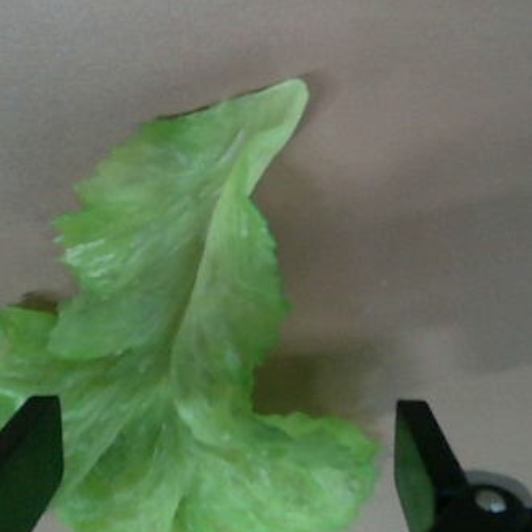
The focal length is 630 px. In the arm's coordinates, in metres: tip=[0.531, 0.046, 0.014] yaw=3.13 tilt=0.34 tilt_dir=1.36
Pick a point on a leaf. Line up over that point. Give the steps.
Leaf: pixel (150, 357)
Where the gripper would land: (233, 418)
Error right in the picture ≈ -0.022 m
Error up in the picture ≈ 0.014 m
Picture right, in the arm's axes = (cos(yaw), sin(yaw)) = (cos(3.13), sin(3.13)) = (-1.000, 0.012)
Picture up, in the arm's axes = (-sin(yaw), cos(yaw)) = (-0.012, -1.000)
Move = error right · picture right + error up · picture up = -0.022 · (-1.000, 0.012) + 0.014 · (-0.012, -1.000) = (0.022, -0.014) m
Goal = tip + move = (0.531, 0.046) + (0.022, -0.014) = (0.553, 0.032) m
Length of the move = √(0.022² + (-0.014)²) = 0.026 m
Lined up already (within 0.02 m)? 0.026 ≥ 0.02, so no
